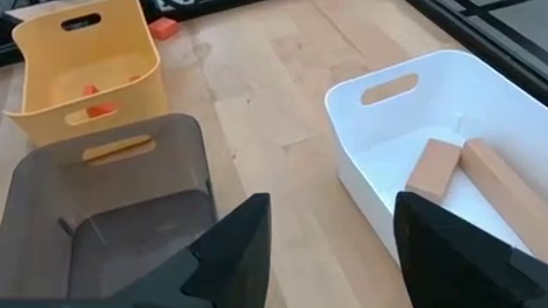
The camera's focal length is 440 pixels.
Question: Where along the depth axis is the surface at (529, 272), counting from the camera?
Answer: 6.4 centimetres

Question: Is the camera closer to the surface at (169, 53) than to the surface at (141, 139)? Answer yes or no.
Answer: No

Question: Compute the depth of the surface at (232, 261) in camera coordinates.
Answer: 6.9 centimetres

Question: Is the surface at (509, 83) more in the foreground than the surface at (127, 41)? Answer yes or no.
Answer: Yes

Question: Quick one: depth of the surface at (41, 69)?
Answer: 50.0 centimetres

